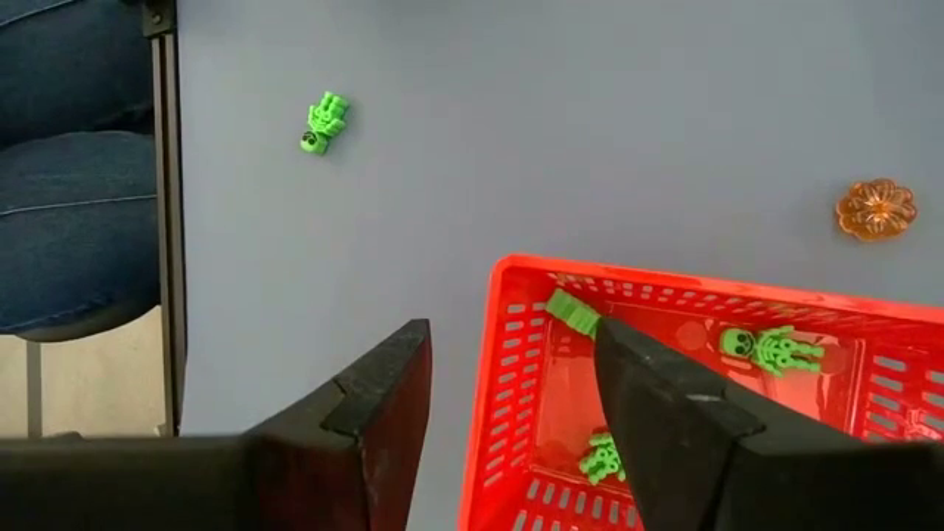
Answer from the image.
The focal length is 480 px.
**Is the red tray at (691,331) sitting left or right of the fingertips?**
right

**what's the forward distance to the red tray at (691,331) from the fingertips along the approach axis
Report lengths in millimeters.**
The red tray at (691,331) is 81 mm ahead.

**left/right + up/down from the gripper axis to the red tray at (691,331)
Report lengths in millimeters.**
Move 81 mm to the right and 40 mm down.

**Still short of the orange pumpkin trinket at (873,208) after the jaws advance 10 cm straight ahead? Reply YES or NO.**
NO.

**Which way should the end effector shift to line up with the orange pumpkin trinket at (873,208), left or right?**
Right, as far as I can tell.

